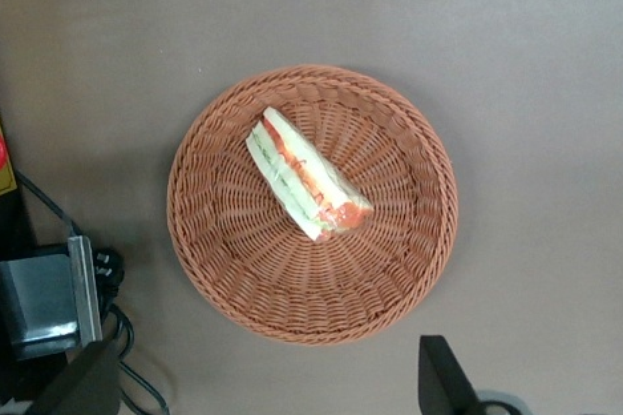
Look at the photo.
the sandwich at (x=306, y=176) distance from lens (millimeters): 462
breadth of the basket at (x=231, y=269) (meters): 0.291
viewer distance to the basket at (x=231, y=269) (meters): 0.567
